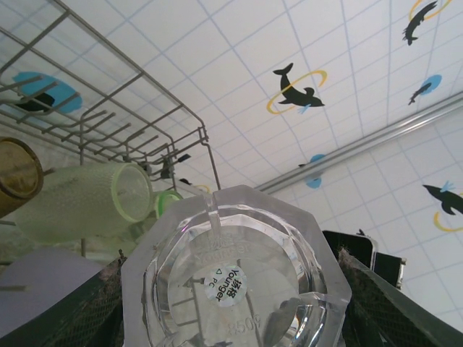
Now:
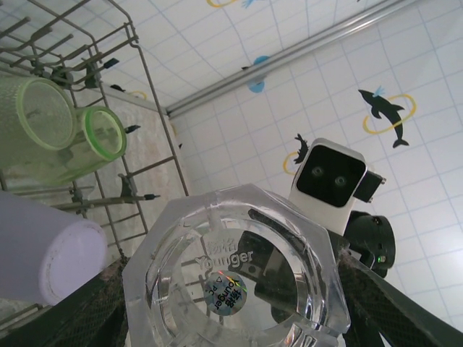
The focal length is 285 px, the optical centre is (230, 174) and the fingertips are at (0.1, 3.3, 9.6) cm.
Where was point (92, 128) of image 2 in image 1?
[163, 208]
